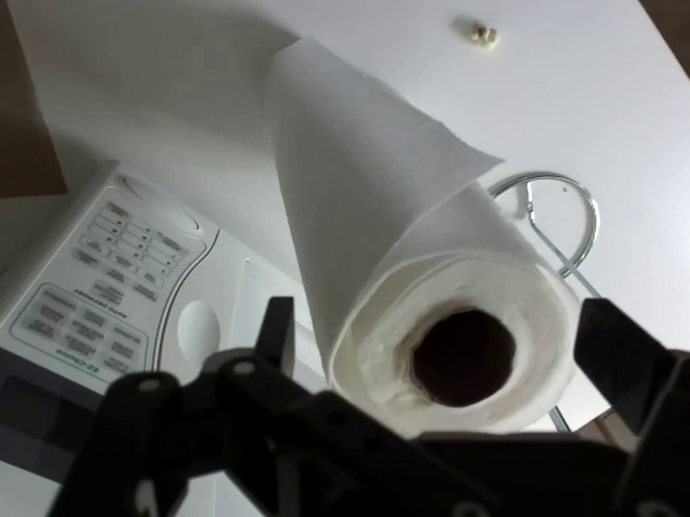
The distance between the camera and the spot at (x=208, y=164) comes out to 43.7 cm.
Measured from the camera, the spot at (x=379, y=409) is 20.3 cm away.
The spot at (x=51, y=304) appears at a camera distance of 25.3 cm.
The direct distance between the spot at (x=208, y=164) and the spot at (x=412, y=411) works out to 30.3 cm.
